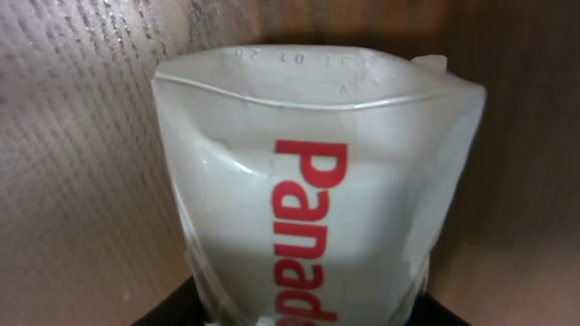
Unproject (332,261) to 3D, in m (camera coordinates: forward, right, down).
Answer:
(0.054, 0.007, 0.018)

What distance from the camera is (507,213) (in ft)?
0.333

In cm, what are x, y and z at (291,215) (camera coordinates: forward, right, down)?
(5.1, 0.0, 0.9)

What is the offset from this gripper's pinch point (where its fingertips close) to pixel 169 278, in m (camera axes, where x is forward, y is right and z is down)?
(0.023, -0.048, 0.013)

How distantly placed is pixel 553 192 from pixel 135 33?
135 millimetres

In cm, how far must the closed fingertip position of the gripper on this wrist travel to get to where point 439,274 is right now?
6.5

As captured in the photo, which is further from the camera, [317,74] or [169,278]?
[169,278]

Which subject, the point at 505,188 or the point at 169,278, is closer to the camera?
the point at 505,188

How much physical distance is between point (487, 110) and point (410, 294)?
0.056 m

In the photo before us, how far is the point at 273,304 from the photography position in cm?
5.9

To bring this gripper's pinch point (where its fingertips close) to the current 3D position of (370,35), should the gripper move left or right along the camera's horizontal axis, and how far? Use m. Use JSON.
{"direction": "right", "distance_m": 0.020}

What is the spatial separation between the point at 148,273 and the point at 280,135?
9.9cm

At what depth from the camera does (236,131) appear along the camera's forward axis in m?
0.051

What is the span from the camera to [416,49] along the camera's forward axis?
0.073 m

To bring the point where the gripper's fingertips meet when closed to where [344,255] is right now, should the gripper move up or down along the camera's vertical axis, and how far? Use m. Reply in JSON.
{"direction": "up", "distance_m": 0.017}

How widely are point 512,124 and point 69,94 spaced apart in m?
0.125

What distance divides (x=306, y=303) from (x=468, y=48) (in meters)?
0.072

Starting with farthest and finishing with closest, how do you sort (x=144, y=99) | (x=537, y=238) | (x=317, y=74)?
(x=537, y=238)
(x=144, y=99)
(x=317, y=74)

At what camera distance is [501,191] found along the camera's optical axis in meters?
0.097

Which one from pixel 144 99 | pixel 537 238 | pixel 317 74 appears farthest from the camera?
pixel 537 238

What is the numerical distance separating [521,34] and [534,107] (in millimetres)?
22

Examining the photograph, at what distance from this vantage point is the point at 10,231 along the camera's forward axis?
4.11 inches

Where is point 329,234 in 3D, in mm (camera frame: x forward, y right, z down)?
(52, 6, 12)

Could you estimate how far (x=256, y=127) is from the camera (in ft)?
0.167

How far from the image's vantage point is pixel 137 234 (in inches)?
4.17

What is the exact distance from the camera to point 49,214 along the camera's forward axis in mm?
101

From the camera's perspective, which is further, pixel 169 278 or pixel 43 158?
pixel 169 278
